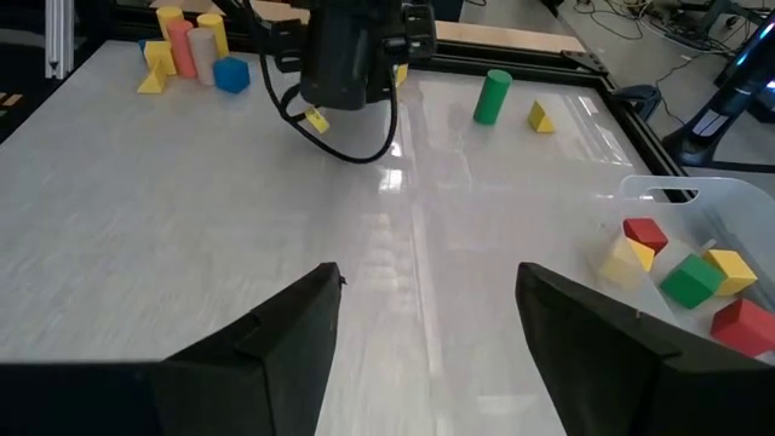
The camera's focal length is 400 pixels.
Q1. To point the jaws dead-on at the green cylinder, how much should they move horizontally and vertically in the gripper's own frame? Don't use digits.
A1. twelve centimetres to the right, then four centimetres up

Q2. Project the fingertip-to-green cylinder vector onto the approach axis: how long is it? Don't use digits.
A2. forty-one centimetres

Q3. How far past the fingertips, in the pointing direction, is the cube at pixel (693,280)? Don't use digits.
A3. twenty centimetres

Q4. Give the distance from the end effector fingertips to the red block at pixel (642,229). Don't use digits.
A4. thirty-four centimetres

Q5. Give the along-axis distance from the fingertip plane to the yellow block at pixel (724,259). Don't use digits.
A5. twenty-two centimetres

Q6. Left or right: which way must the jaws travel to line up with the yellow block at pixel (724,259)?
A6. right

Q7. In the photo, does the cube at pixel (693,280) appear to the left of the hand? Answer yes or no.
A7. no

